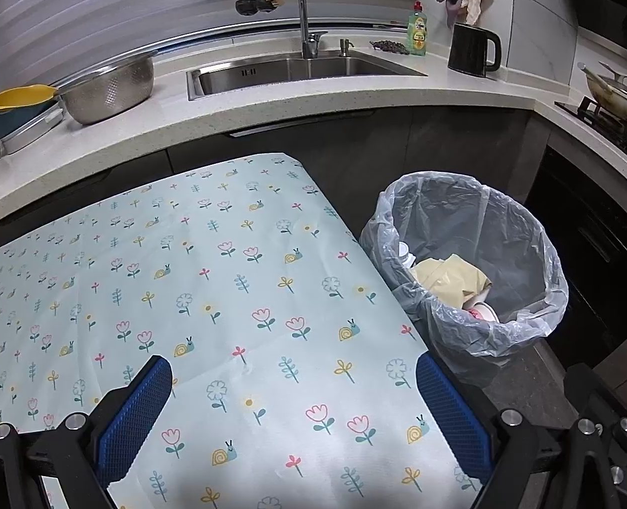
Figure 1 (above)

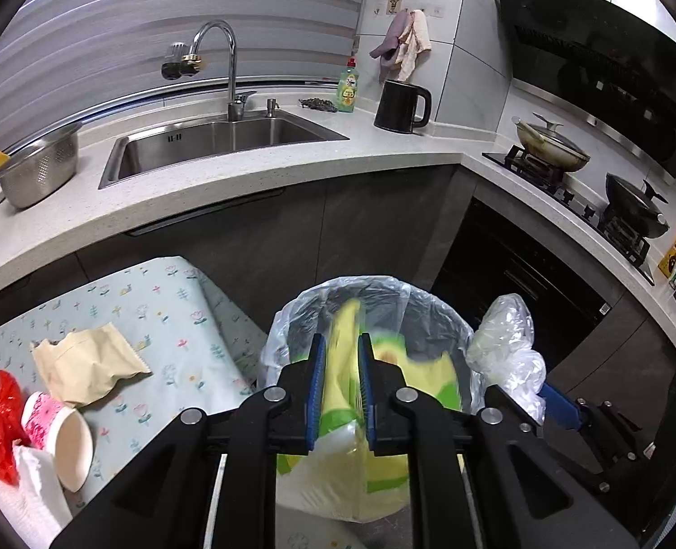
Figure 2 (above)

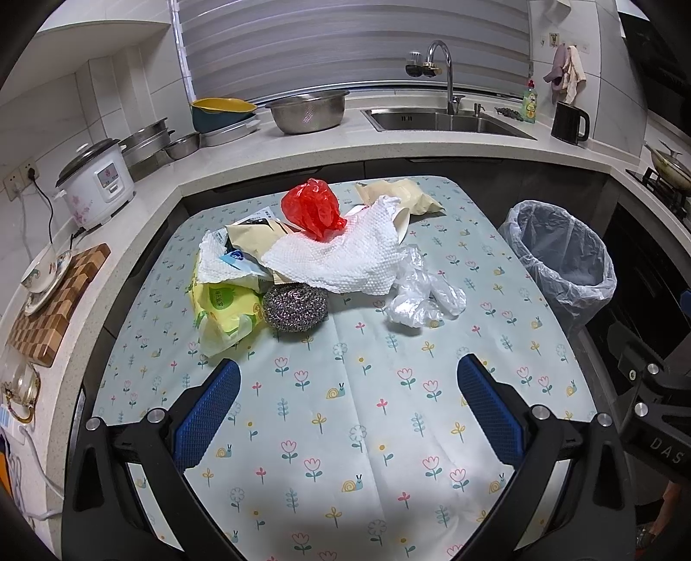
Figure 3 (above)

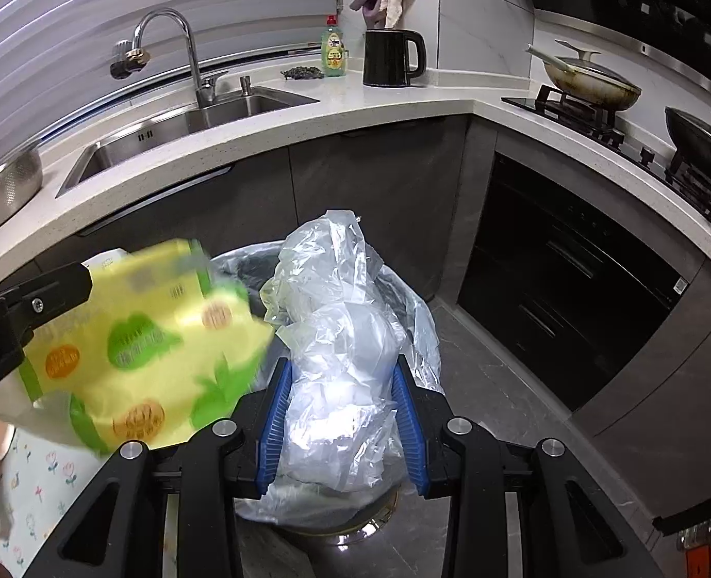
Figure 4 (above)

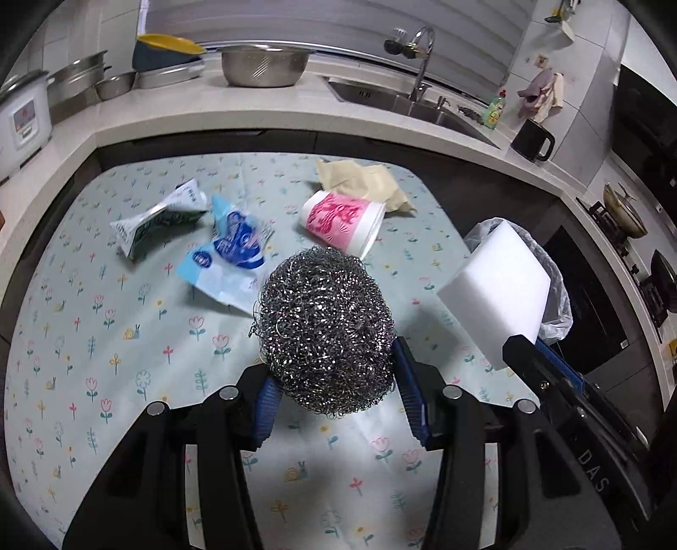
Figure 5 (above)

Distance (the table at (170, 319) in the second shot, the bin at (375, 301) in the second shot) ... 258 millimeters
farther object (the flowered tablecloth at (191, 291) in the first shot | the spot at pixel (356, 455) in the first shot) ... The flowered tablecloth at (191, 291) in the first shot
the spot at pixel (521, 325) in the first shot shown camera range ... 232 millimeters
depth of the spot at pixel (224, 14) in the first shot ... 765 millimeters
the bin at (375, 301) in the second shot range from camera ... 364 millimeters
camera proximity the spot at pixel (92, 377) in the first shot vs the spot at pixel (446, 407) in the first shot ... The spot at pixel (446, 407) in the first shot
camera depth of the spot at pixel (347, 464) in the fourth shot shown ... 90 millimeters
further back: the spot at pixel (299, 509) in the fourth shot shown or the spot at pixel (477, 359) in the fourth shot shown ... The spot at pixel (477, 359) in the fourth shot shown
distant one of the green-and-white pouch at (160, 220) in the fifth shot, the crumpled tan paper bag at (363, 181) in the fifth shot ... The crumpled tan paper bag
